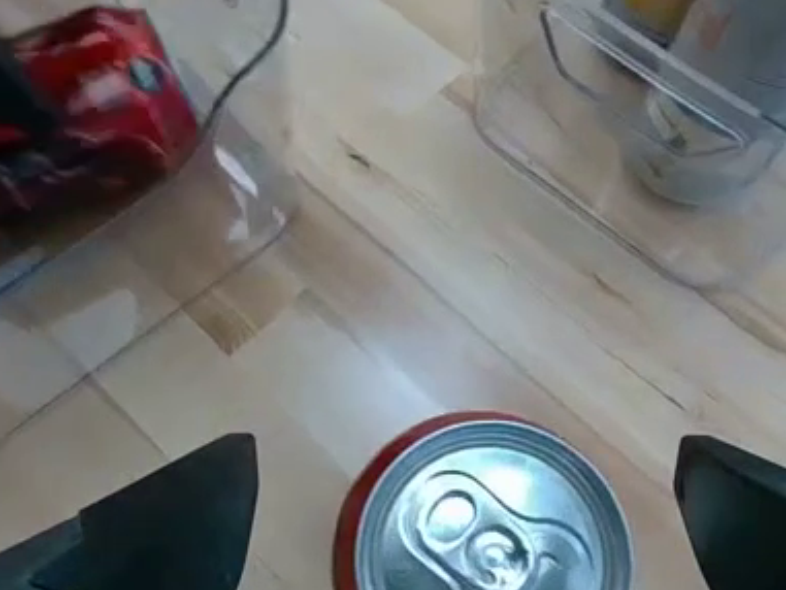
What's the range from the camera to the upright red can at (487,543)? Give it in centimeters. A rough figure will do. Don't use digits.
Thirteen centimetres
